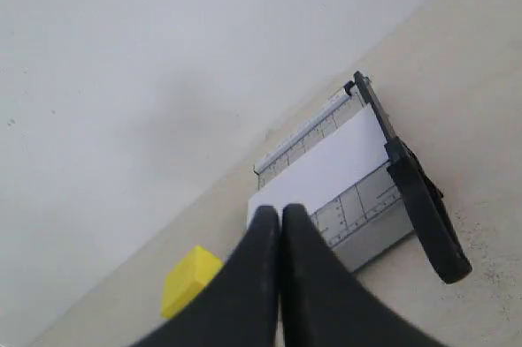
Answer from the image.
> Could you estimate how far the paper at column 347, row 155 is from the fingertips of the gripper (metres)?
Around 0.343 metres to the paper at column 347, row 155.
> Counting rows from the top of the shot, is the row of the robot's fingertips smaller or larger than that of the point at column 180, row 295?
The row number is smaller for the robot's fingertips.
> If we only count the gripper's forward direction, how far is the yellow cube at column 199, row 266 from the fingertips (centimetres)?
Close to 31.5 centimetres.
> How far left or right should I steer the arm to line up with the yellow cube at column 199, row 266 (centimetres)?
Should be 9.1 centimetres left.
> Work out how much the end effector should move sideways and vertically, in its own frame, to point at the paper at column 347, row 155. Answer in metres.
Move the gripper 0.072 metres right and 0.123 metres down.
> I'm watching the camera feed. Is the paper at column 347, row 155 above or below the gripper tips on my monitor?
The paper at column 347, row 155 appears above the gripper tips in the photo.
